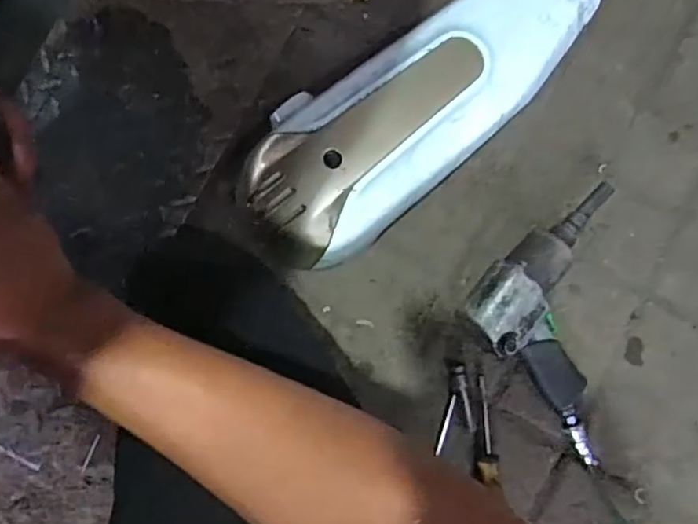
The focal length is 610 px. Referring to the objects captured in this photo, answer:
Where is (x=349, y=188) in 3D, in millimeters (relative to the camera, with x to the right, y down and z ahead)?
(0, -80, 661)

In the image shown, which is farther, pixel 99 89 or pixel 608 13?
pixel 608 13

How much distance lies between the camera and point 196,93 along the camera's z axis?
71.4 cm

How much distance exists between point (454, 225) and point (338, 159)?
0.628 feet

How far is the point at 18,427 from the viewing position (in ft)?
2.088

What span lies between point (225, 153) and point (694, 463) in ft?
2.173

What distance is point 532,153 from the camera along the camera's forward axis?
0.785m

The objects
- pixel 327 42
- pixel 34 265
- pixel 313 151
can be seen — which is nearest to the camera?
pixel 34 265

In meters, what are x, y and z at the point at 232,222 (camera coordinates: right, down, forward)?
(-0.135, -0.046, 0.693)

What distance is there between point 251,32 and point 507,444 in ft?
1.872

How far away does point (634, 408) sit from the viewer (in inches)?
30.14

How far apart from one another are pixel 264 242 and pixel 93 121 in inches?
10.03

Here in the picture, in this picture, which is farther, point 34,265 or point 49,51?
point 49,51

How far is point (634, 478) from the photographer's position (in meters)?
0.760

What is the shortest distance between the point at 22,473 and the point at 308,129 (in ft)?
1.636

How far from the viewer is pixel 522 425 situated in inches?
29.29

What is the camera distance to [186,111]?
0.714 meters

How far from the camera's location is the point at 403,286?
744 mm

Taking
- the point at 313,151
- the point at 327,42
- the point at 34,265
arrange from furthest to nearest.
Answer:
the point at 327,42
the point at 313,151
the point at 34,265

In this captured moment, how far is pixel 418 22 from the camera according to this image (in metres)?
0.727

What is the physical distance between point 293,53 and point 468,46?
0.203 m

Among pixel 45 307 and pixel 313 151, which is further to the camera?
pixel 313 151

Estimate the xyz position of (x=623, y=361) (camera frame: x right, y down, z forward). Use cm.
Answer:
(32.9, 11.9, 77.1)
